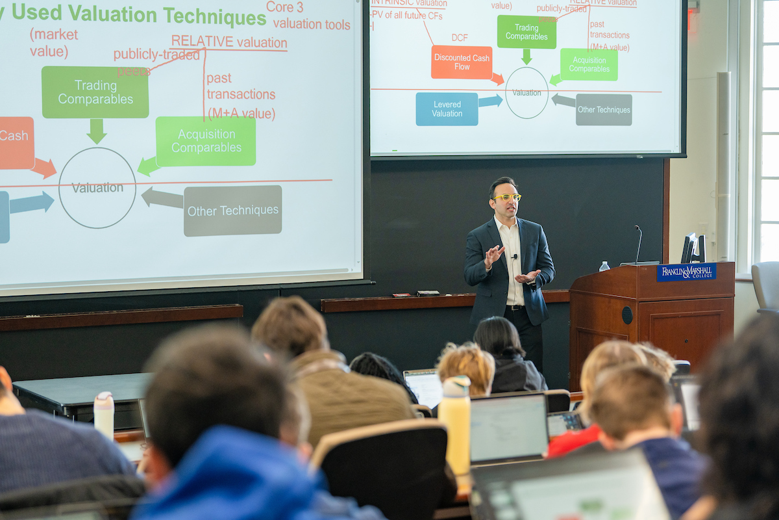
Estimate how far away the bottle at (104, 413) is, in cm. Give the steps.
Endpoints: (110, 392), (110, 440)
True size ≈ 19.0 cm
Apparent size = 440 - 392 = 48 px
Focal length ≈ 1860 px
Distance = focal length × true size / apparent size = 1860 × 19.0 / 48 = 736.2 cm
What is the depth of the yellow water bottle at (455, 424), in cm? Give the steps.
Endpoints: (455, 376), (455, 474)
True size ≈ 29.0 cm
Apparent size = 474 - 376 = 98 px
Distance = focal length × true size / apparent size = 1860 × 29.0 / 98 = 550.4 cm
